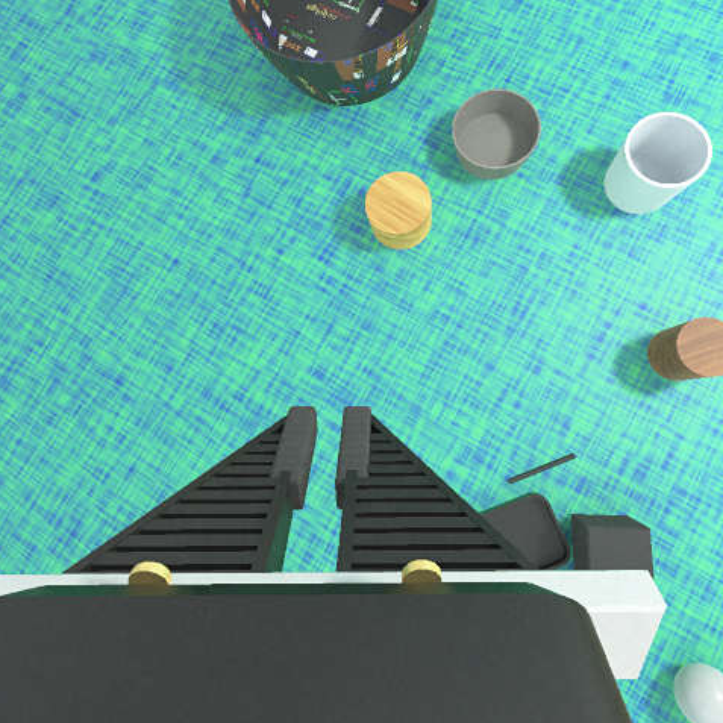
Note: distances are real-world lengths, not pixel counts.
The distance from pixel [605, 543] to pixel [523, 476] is 7.0 cm.
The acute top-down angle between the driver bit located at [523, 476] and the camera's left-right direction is 22 deg.
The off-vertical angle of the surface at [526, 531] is 90 deg.
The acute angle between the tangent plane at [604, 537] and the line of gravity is 90 deg.
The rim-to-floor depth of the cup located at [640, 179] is 5.2 cm.
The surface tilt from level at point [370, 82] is 75 deg.
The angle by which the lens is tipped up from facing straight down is 11 deg.
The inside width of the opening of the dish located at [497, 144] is 6.9 cm.
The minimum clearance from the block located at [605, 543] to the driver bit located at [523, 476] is 3.6 cm.
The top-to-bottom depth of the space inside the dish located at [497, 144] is 2.6 cm.
